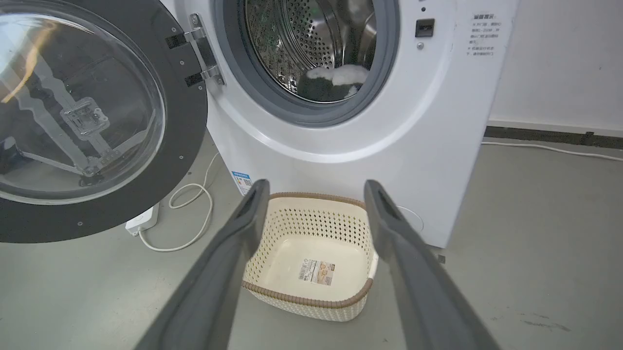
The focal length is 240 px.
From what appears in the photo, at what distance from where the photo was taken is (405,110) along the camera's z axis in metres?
0.39

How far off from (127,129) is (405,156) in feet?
1.66

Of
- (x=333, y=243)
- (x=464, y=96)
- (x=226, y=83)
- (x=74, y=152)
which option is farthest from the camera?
(x=333, y=243)

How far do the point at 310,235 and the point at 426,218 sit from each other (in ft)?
0.96

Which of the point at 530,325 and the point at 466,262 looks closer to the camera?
the point at 530,325

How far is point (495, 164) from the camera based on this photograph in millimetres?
747

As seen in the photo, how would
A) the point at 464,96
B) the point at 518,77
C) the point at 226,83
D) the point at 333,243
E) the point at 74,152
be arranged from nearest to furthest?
1. the point at 464,96
2. the point at 74,152
3. the point at 226,83
4. the point at 333,243
5. the point at 518,77

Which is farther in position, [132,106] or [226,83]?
[226,83]

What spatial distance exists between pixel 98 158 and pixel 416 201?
602 mm

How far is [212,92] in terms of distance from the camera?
1.828 feet

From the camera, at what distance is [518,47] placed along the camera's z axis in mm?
660

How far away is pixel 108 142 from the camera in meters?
0.42

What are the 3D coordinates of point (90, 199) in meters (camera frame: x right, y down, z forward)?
(-0.390, 0.047, 0.410)

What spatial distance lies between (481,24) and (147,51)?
19.65 inches

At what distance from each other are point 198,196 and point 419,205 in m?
0.76

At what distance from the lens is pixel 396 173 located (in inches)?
18.12

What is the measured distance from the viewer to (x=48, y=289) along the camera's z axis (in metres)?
0.68

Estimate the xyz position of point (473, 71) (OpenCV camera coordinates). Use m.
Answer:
(0.210, -0.130, 0.300)

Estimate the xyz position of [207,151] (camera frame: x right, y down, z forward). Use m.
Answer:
(-0.492, -0.101, 1.146)

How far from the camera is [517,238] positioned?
554mm

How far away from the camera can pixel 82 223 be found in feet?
1.35

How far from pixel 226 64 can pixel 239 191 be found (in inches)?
19.03

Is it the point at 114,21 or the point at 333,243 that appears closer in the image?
the point at 114,21
